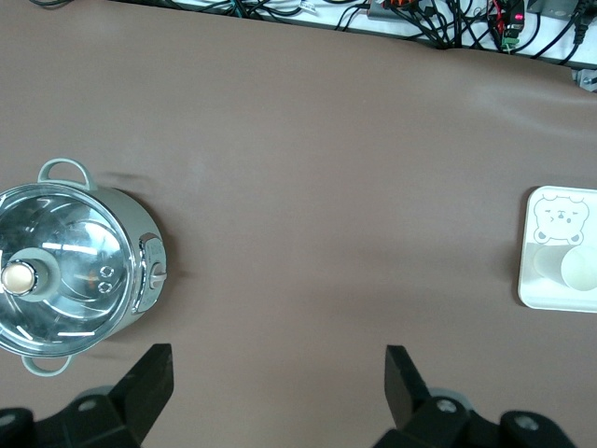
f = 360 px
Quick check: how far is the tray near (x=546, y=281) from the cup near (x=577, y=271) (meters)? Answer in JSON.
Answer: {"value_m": 0.088}
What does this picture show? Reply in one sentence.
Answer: A plain brownish surface seen from above, with a pot on the left, a white tray holding a white cup on the right, black gripper parts at the bottom and a tangle of cables along the top.
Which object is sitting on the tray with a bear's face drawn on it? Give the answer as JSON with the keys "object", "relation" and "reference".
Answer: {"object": "white cup", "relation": "on", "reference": "white tray"}
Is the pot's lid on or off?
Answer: The lid is on the pot.
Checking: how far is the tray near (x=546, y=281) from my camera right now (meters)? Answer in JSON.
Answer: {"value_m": 0.647}
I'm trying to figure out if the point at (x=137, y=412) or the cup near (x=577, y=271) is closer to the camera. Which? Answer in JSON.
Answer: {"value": "point at (x=137, y=412)"}
